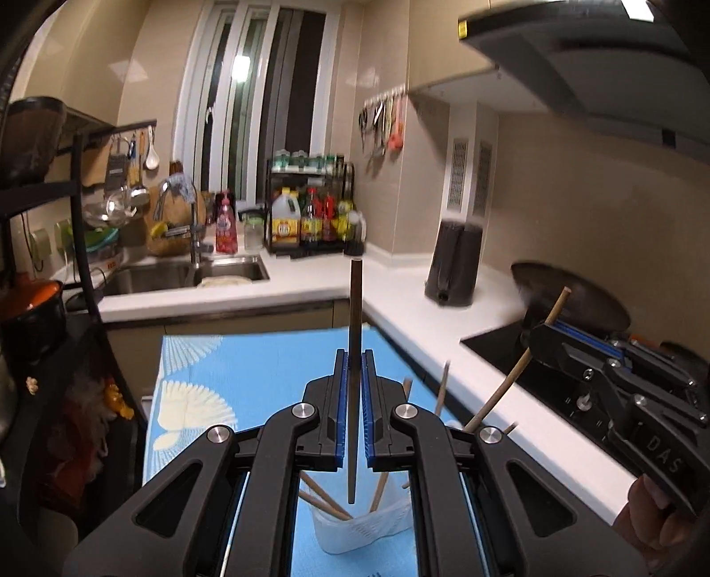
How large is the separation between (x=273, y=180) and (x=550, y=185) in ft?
3.636

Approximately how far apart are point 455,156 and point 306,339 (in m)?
0.867

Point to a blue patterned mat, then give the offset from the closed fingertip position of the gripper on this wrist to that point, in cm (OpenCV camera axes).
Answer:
(249, 369), offset (-21.1, 12.3, 36.5)

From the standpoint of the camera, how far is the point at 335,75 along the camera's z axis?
1.081 m

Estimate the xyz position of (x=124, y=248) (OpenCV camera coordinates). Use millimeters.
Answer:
(-1063, -187, 913)

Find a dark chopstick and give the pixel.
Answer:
(355, 302)

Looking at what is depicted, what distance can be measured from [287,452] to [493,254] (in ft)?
3.695

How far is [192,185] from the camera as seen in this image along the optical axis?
0.845m

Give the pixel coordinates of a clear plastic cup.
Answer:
(364,533)

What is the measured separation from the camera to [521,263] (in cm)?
63.1

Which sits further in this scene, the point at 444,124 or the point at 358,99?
the point at 358,99

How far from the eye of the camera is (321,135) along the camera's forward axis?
48.76 inches

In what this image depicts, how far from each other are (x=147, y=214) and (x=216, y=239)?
355 mm

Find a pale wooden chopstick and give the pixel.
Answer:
[510, 382]

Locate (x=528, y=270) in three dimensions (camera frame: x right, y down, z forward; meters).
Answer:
(0.472, -0.050, 0.640)

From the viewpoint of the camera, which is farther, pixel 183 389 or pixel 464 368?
pixel 464 368

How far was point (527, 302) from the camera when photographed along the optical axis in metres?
0.515

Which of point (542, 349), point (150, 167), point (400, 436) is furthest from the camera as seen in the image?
point (150, 167)

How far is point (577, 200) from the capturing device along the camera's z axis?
63.5 centimetres

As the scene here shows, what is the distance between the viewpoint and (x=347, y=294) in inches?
34.03

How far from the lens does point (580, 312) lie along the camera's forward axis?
0.534 m
